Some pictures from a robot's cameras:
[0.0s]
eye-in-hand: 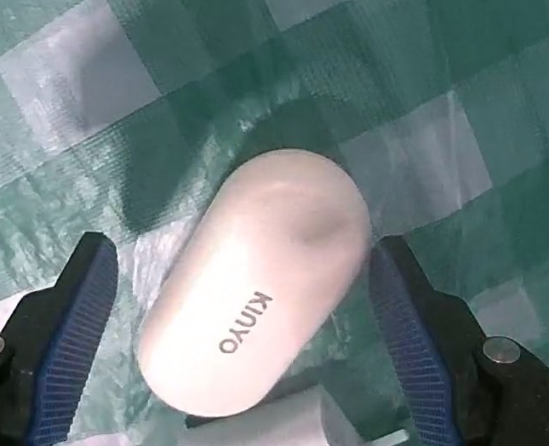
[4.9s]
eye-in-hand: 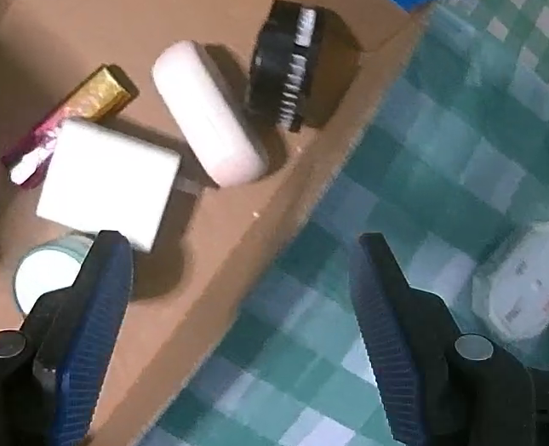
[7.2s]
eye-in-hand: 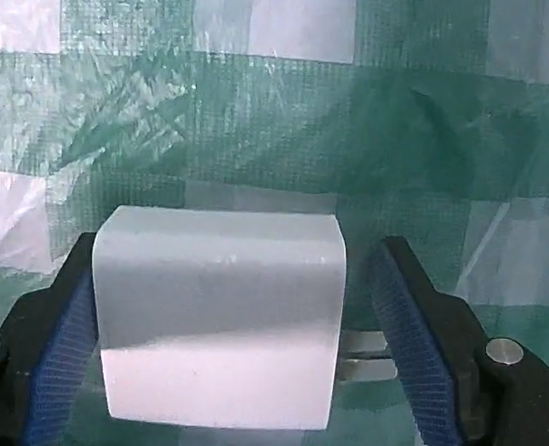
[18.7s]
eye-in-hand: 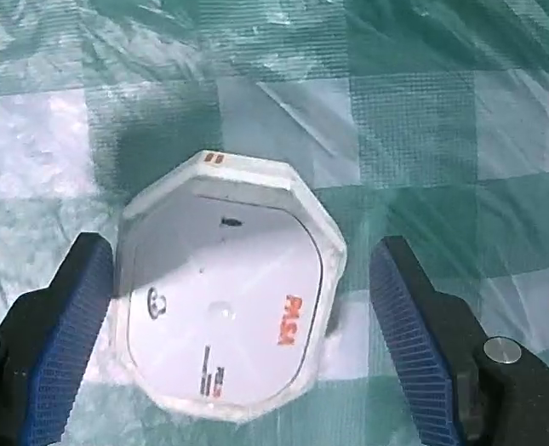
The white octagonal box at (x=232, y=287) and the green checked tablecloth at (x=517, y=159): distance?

Approximately 0.084 m

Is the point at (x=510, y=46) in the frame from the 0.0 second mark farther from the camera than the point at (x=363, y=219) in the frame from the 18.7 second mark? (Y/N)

N

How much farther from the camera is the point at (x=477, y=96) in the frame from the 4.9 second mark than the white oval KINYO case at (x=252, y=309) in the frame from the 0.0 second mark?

0.159 m

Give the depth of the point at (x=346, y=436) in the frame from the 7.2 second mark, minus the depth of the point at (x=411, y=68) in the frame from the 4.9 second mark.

-0.130 m

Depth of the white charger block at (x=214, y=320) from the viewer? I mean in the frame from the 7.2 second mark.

Approximately 0.106 m

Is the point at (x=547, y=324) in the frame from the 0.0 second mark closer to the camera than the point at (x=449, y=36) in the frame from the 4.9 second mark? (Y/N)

Y

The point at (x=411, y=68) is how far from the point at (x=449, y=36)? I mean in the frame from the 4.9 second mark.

Approximately 0.030 m

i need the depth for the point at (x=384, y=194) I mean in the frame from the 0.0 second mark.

Approximately 0.133 m

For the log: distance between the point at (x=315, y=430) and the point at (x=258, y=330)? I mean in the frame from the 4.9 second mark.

Approximately 0.073 m

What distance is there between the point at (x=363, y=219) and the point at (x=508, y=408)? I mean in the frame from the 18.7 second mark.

Approximately 0.075 m

